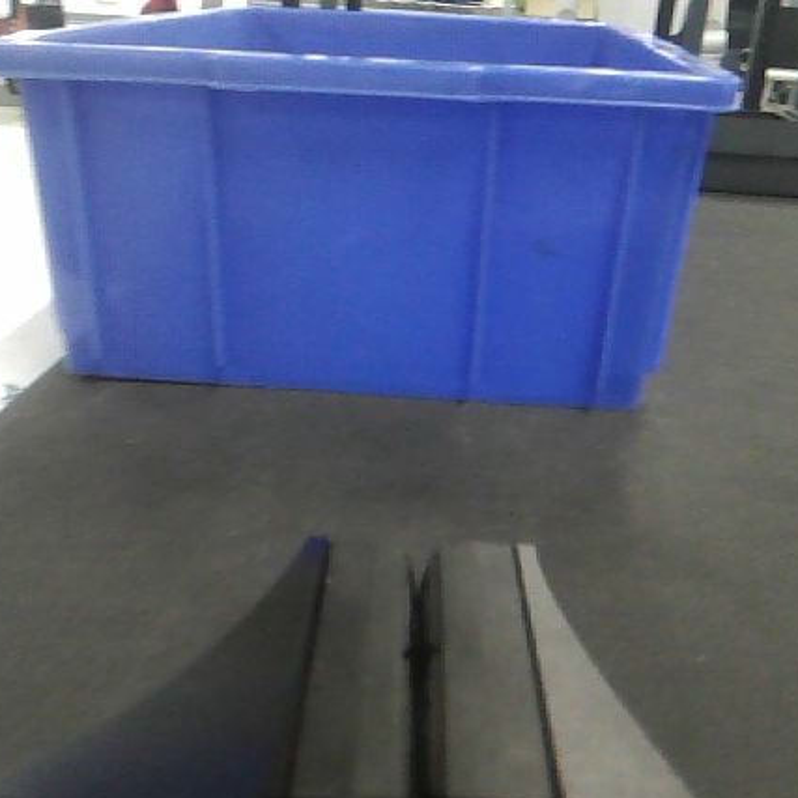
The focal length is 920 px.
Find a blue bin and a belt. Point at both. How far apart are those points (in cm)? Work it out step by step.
Blue bin: at (365, 208), depth ≈ 46.4 cm
Belt: at (797, 522), depth ≈ 40.3 cm
Gap across the image ≈ 24.1 cm
Depth gap = 46.4 − 40.3 = 6.1 cm
Total distance = √(gap across the image² + depth gap²) = √(24.1² + 6.1²) = 24.9 cm
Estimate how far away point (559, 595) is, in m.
0.348
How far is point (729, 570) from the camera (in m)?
0.367
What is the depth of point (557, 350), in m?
0.487
